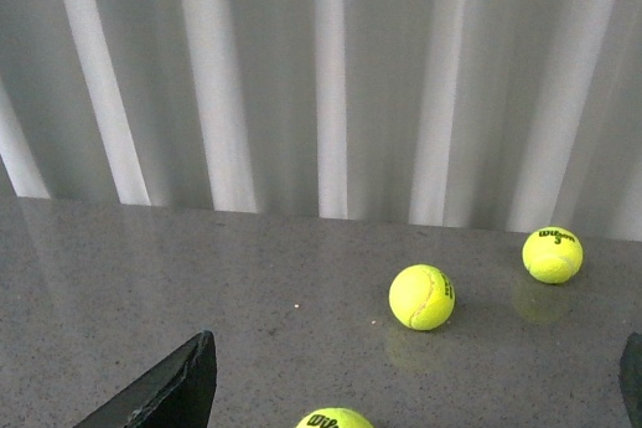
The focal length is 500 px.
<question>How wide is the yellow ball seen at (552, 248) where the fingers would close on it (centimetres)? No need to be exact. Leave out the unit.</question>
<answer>7</answer>
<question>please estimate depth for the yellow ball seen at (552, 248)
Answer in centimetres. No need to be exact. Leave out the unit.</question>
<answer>58</answer>
